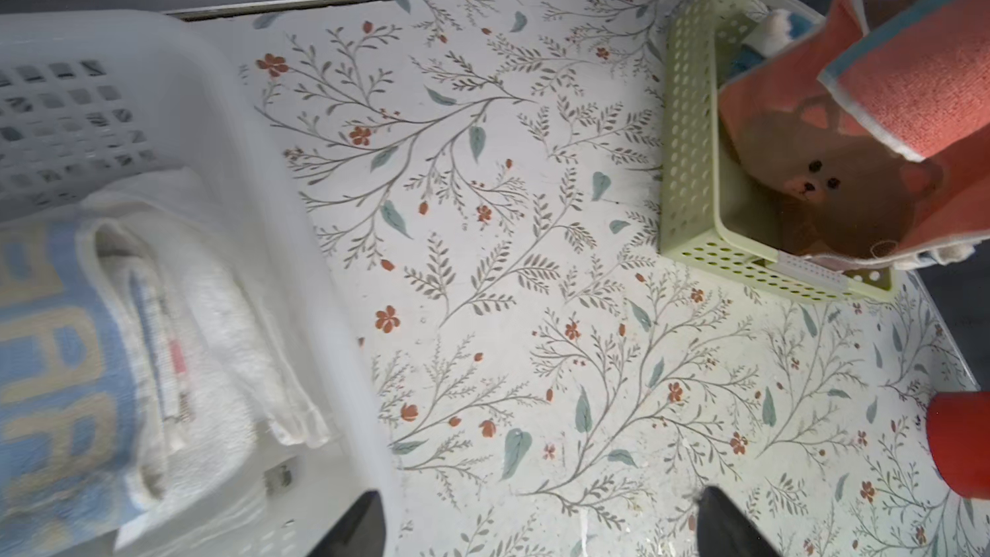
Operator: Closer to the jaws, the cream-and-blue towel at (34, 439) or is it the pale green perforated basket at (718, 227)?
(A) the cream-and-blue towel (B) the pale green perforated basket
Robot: A
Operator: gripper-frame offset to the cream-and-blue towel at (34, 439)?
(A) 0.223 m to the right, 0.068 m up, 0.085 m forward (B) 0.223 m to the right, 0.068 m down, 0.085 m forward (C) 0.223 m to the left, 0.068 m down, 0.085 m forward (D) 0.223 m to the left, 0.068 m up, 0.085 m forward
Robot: C
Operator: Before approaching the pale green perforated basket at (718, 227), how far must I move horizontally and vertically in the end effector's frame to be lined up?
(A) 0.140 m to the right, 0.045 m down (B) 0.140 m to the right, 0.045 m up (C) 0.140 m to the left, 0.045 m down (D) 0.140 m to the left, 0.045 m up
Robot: A
